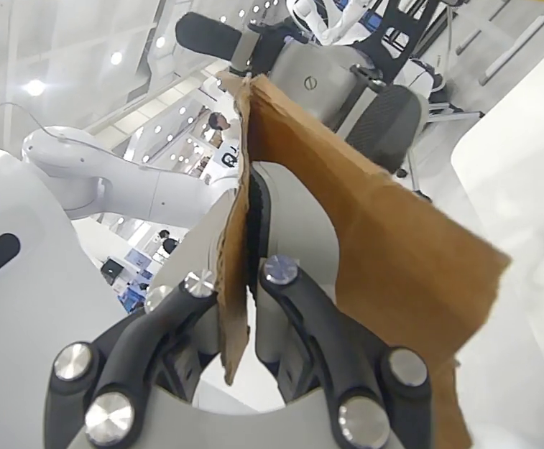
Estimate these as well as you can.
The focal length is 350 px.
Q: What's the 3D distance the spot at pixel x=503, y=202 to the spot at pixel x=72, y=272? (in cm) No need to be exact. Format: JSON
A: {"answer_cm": 52}
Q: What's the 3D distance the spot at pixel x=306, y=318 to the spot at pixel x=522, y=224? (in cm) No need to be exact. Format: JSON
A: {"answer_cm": 44}
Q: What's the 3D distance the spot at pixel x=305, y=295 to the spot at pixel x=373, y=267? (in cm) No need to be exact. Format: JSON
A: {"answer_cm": 5}
